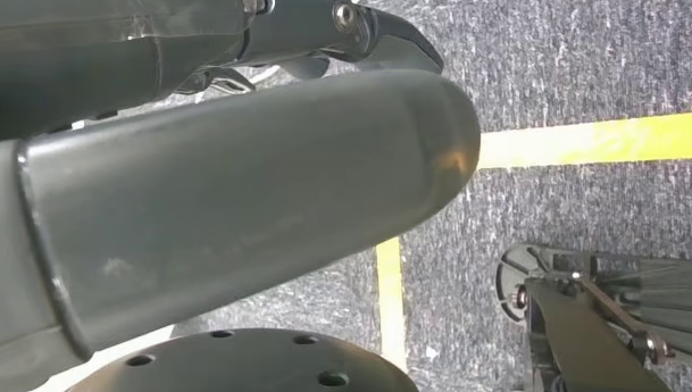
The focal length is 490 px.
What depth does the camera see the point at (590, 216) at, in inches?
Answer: 21.2
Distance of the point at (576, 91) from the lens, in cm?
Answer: 53.9
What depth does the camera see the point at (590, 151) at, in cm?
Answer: 53.4
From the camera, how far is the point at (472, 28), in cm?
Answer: 60.5
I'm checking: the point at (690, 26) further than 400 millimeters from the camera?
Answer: yes
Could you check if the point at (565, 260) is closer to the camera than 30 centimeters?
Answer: no
